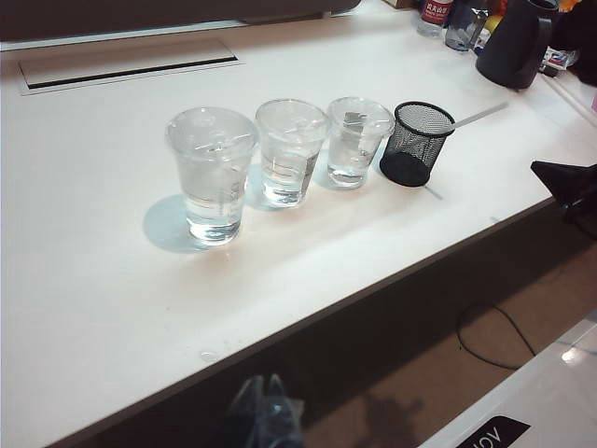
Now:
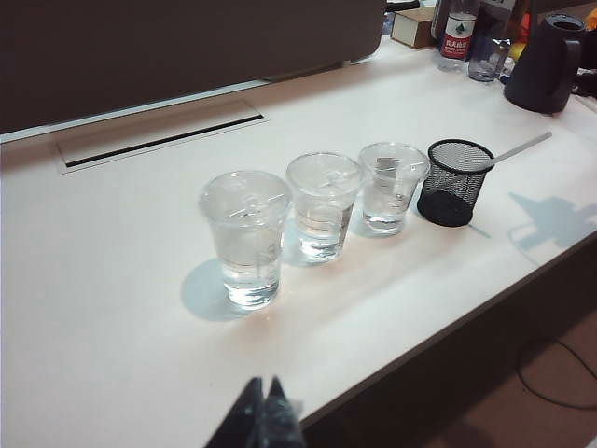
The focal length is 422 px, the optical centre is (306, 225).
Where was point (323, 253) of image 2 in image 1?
[285, 199]
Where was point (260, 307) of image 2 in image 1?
[221, 243]
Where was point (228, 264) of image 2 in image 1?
[191, 198]
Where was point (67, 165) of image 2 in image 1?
[30, 87]
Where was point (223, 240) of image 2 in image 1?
[188, 173]
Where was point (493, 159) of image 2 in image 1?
[454, 124]
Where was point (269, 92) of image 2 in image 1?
[245, 35]
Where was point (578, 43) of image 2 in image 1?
[550, 22]
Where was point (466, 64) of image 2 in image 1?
[444, 31]
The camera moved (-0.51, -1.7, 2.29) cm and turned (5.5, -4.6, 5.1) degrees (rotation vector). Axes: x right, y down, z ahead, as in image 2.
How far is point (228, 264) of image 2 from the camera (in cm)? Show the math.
Match in image 1: (191, 198)
Lens distortion: small
Corrected for the turn = (191, 198) rotated by (-5.5, 4.6, -5.1) degrees = (227, 247)
Shift in y = 247 − 264 = -17 px
Pixels from centre = 247 − 225 = 22 px
Depth = (focal length × move down − pixels from centre × move ahead) / shift = (422 × (-1.7) − 22 × 2.29) / (-17) = (-717.4 − 50.38) / (-17) = -767.78 / (-17) = 45.2 cm
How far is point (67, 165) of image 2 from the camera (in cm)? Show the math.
Match in image 1: (30, 87)
Lens distortion: small
Corrected for the turn = (30, 87) rotated by (-5.5, 4.6, -5.1) degrees = (73, 158)
Shift in y = 158 − 165 = -7 px, too small to triangulate
Depth ≈ 71.8 cm
